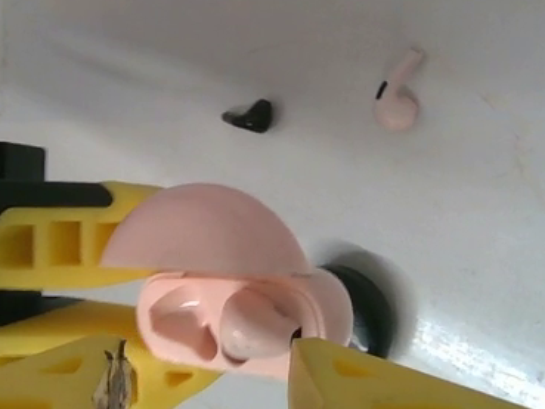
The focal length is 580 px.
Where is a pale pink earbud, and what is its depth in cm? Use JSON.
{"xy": [395, 110], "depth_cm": 23.0}
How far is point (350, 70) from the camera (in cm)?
24.9
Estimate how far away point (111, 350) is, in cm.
8.3
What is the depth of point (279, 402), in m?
0.284
